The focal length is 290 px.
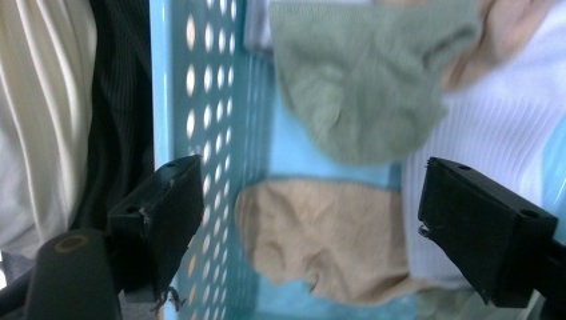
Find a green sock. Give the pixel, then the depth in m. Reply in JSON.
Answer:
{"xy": [361, 80], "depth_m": 0.132}

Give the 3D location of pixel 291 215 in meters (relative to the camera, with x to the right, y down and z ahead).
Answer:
(0.006, 0.034, 0.177)

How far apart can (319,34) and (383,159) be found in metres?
0.069

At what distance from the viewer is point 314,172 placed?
172mm

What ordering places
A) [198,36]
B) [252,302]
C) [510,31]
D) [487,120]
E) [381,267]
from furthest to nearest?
[252,302], [381,267], [487,120], [510,31], [198,36]

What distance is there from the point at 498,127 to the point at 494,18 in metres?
0.057

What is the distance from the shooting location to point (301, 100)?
0.142 metres

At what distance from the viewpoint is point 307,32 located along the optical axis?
12.2 cm

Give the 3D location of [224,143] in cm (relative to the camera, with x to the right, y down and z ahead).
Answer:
(-2.9, -0.8, 14.5)

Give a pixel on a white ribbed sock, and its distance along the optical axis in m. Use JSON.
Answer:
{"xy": [486, 134], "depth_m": 0.152}

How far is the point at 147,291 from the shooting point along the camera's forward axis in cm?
6.7

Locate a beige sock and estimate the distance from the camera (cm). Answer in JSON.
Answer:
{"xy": [321, 246], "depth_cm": 18.1}

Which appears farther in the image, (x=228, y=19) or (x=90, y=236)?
(x=228, y=19)

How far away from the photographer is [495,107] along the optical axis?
0.146 metres

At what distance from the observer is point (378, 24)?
12.1 centimetres

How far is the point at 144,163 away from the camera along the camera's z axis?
21.7 centimetres

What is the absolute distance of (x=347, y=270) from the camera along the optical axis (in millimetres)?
188

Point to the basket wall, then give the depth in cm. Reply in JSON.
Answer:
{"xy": [200, 100], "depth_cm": 11.0}

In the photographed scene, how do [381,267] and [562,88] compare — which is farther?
[381,267]

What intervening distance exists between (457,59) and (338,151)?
6.8 centimetres
